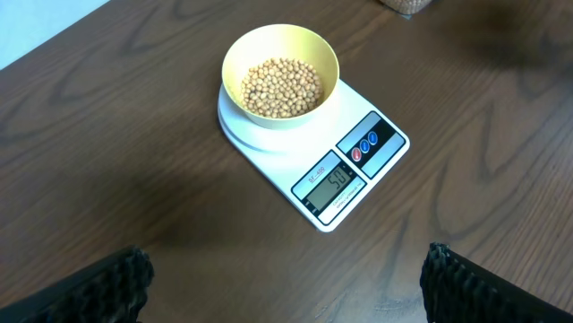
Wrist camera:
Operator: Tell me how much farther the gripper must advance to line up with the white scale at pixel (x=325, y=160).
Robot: 0.220 metres
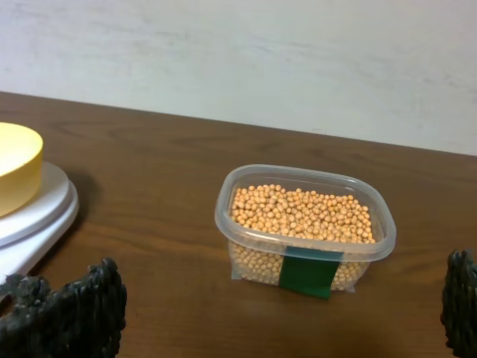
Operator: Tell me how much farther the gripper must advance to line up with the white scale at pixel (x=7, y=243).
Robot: 0.145 metres
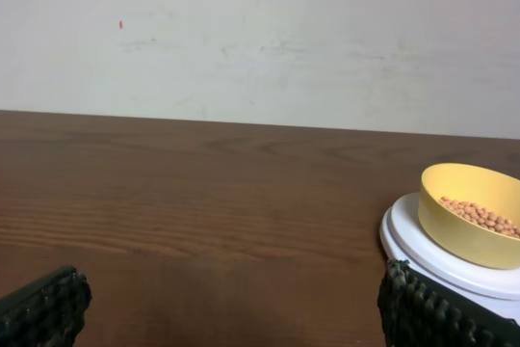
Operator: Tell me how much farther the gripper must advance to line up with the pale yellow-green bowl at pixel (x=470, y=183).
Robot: 0.224 metres
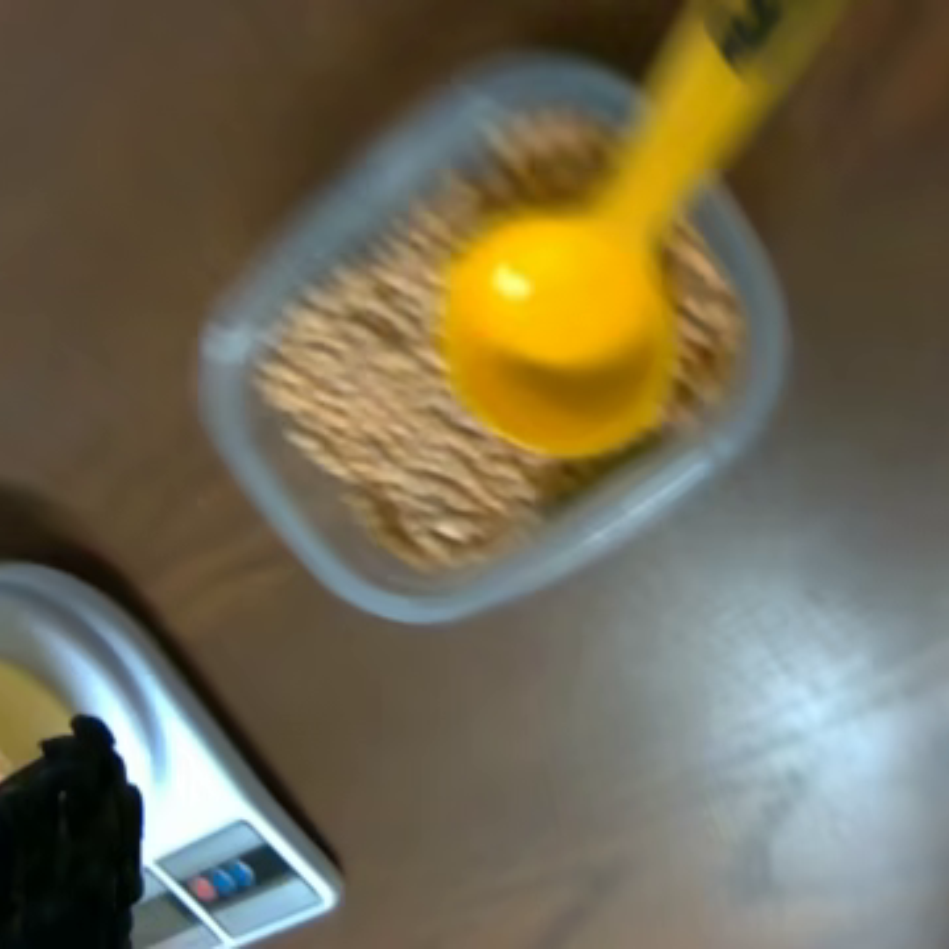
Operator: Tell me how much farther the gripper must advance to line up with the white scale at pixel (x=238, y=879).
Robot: 0.210 metres
